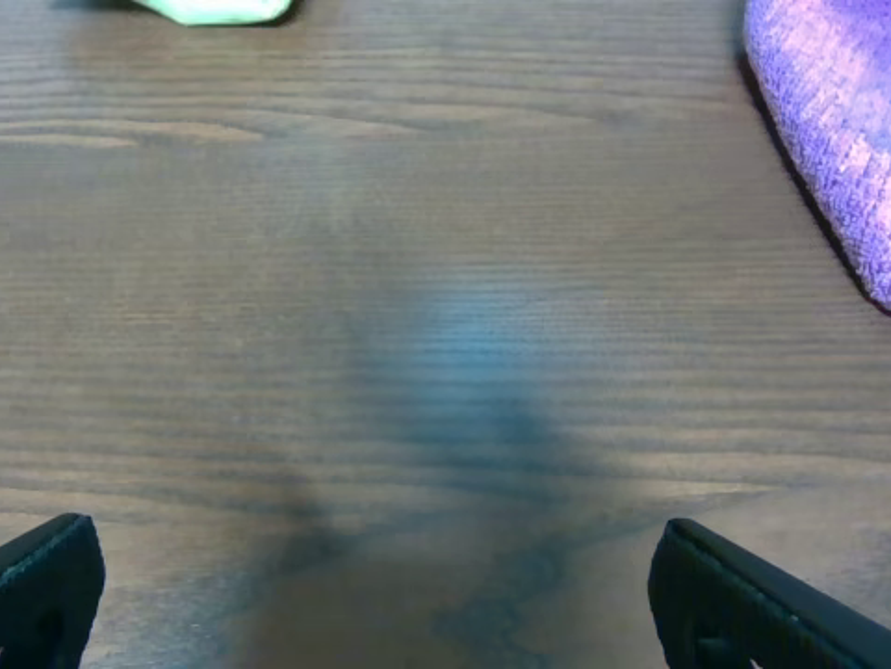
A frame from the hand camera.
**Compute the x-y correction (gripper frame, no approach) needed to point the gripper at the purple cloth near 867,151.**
It's 21.2 cm right and 3.1 cm up.

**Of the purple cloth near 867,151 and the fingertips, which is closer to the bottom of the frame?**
The fingertips are closer to the bottom edge than the purple cloth near 867,151.

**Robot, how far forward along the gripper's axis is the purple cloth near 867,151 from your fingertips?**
It's 19.2 cm.

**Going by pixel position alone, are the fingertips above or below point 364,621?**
The fingertips appear above point 364,621 in the image.

